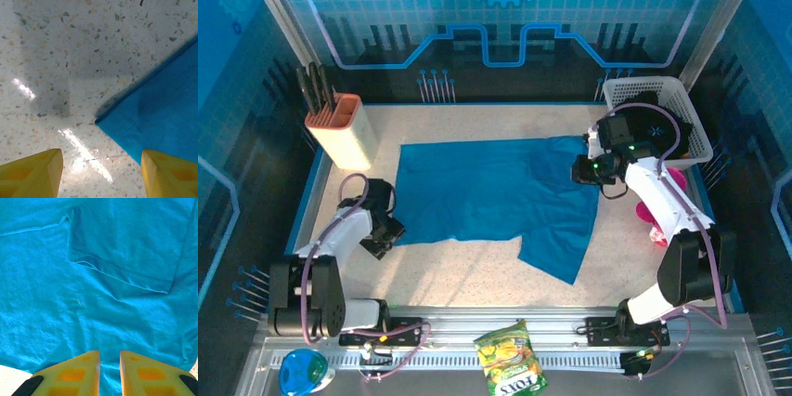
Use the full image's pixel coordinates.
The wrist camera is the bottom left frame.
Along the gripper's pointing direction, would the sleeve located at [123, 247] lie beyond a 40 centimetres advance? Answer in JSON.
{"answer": false}
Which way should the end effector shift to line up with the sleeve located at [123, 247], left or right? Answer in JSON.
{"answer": "right"}
